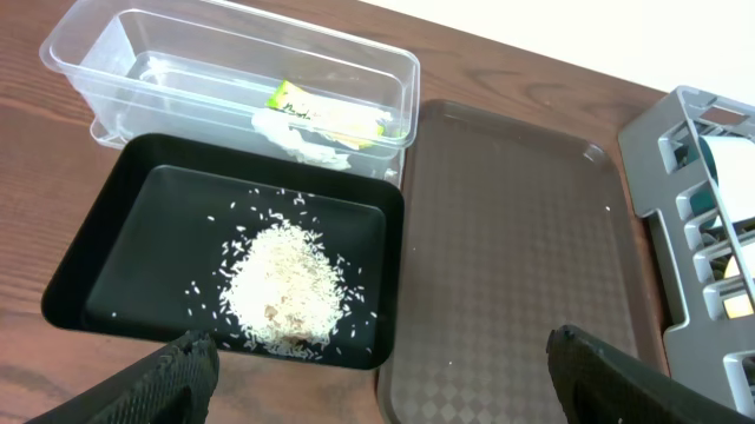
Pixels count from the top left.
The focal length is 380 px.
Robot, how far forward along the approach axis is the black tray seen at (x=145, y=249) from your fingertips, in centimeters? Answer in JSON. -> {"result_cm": 22.8}
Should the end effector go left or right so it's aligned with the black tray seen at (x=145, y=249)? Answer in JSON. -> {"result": "left"}
